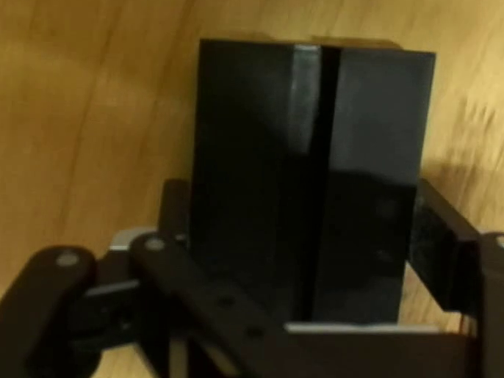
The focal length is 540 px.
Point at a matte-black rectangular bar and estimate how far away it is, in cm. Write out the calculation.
Position in the image: (385, 75)
Edges: (326, 181), (415, 192)
Size in pixels = √((415 - 326)² + (192 - 181)²) = 90 px
Real size ≈ 2.6 cm
Depth = focal length · real size / size in pixels = 540 · 2.6 / 90 = 15.6 cm
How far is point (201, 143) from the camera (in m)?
0.153
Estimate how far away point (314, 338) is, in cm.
9.4
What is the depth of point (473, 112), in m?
0.169
